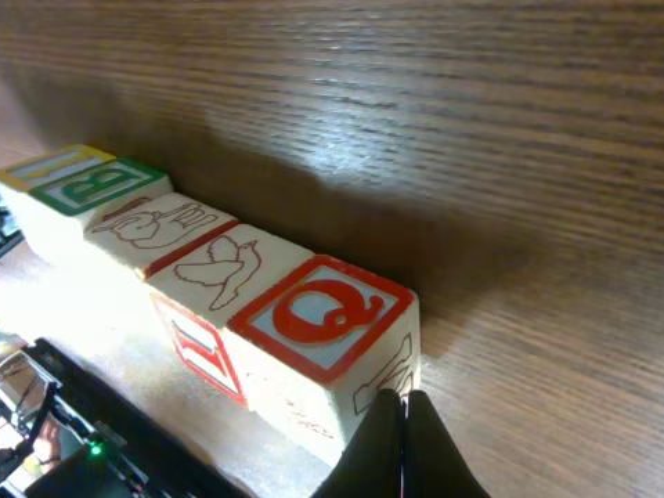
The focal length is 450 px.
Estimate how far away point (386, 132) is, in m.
0.085
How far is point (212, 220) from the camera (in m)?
0.124
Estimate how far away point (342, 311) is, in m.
0.093
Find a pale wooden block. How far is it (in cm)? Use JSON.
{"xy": [323, 338], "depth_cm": 8.8}
